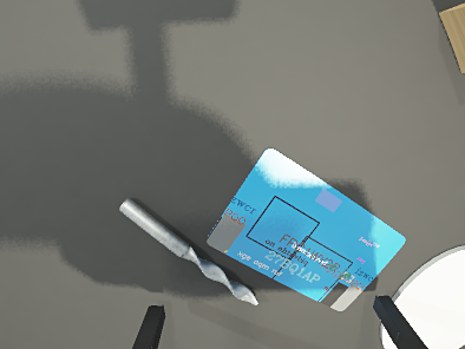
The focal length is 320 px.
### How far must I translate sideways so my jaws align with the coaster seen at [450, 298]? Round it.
4 inches right

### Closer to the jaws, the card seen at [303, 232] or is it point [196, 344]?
the card seen at [303, 232]

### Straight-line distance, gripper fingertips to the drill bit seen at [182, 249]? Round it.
2 inches

